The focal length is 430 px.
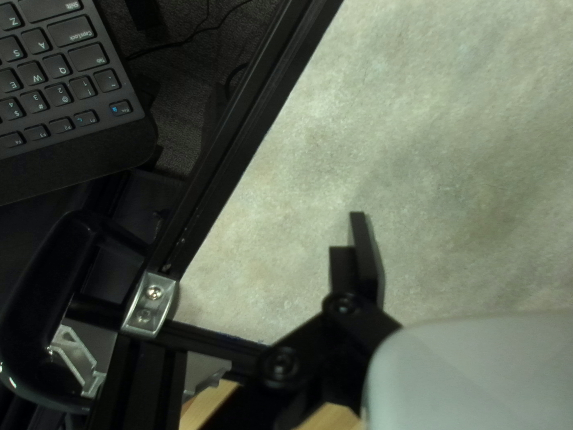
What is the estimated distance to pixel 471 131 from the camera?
0.716 ft

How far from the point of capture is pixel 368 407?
0.071 m

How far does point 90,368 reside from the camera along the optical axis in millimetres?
220

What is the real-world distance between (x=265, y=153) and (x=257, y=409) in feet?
0.460

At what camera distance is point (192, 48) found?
3.298 feet

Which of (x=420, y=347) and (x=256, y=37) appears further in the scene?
(x=256, y=37)

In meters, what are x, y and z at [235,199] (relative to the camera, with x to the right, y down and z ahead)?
(-0.026, -0.008, 0.222)

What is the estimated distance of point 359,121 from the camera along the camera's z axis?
0.681 ft

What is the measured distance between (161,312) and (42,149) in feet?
0.665

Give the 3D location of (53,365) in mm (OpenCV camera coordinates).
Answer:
(-135, 88, 257)

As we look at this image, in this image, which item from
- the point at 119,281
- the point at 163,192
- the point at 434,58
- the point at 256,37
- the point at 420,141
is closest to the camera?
the point at 434,58

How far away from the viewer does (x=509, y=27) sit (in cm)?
19.1

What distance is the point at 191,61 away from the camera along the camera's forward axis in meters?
1.024

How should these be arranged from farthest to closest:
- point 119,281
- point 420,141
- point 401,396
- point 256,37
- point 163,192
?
point 163,192
point 256,37
point 119,281
point 420,141
point 401,396

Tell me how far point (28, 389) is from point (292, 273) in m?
0.155

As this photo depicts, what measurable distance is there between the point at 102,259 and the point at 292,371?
0.309 m

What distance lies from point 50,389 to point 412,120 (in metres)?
0.246

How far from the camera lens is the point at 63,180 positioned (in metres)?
0.387

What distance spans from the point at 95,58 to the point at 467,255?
30.0 cm

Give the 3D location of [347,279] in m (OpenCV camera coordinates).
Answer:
(0.018, 0.018, 0.121)

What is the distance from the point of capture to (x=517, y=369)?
0.068m

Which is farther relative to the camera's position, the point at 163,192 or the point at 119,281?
the point at 163,192

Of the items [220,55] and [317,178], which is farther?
[220,55]
